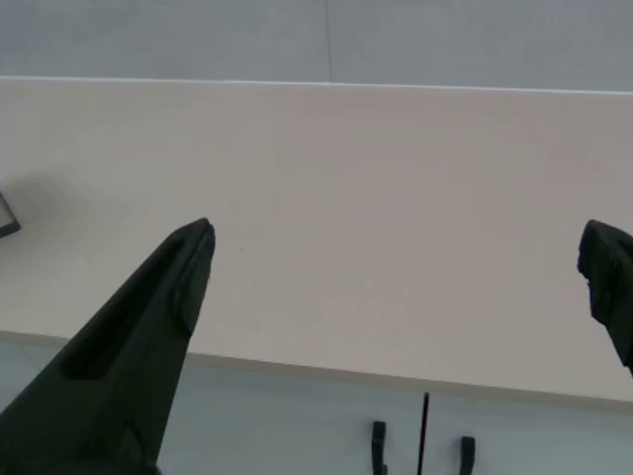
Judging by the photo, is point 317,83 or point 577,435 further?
point 317,83

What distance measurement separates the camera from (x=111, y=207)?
0.539 metres

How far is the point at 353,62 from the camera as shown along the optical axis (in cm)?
74.7

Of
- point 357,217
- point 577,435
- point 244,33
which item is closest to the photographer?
point 577,435

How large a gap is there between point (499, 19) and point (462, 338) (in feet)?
1.652

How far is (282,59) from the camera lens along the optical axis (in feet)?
2.540

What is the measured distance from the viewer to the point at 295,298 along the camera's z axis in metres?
0.405

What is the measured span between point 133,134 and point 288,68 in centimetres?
26.4

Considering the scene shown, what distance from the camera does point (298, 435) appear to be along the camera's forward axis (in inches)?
17.60

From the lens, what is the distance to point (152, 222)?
0.510 m

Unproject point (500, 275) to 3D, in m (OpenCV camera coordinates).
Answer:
(0.159, 0.033, 0.403)

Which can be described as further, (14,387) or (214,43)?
(214,43)

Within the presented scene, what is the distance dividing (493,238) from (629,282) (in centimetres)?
36.3

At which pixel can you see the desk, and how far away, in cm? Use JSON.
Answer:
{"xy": [413, 158], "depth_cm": 56.4}

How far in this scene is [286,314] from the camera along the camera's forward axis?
1.291 ft

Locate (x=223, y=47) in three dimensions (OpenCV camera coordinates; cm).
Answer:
(-14.7, -30.2, 78.9)

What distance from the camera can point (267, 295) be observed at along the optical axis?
41.2 cm

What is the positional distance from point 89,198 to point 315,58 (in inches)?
15.61
